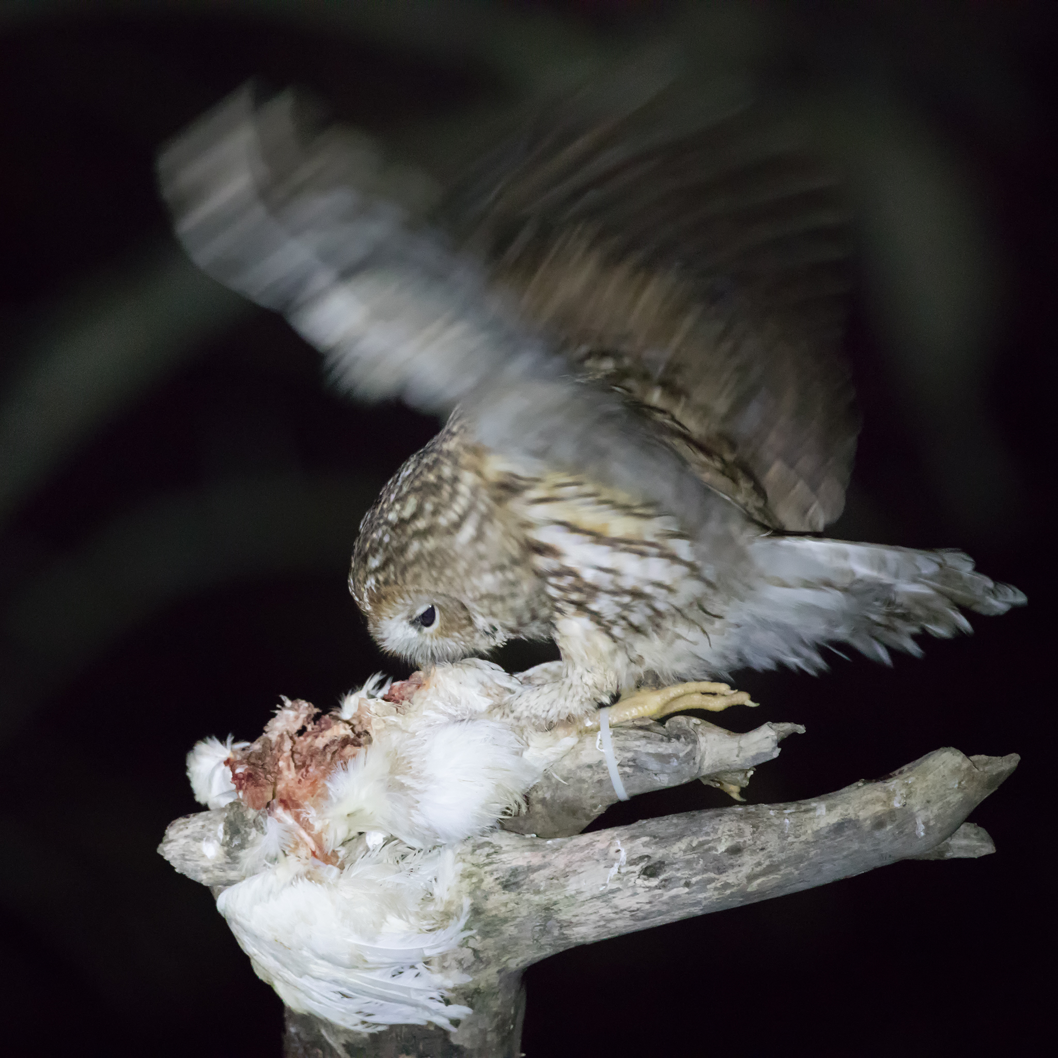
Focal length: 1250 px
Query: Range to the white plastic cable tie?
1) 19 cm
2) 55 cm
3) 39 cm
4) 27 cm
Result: 2) 55 cm
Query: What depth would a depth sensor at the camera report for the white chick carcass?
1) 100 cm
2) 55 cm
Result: 2) 55 cm
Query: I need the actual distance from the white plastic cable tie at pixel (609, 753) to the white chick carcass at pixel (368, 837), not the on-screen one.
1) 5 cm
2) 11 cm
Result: 2) 11 cm
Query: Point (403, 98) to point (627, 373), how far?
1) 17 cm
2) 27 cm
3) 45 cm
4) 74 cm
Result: 1) 17 cm
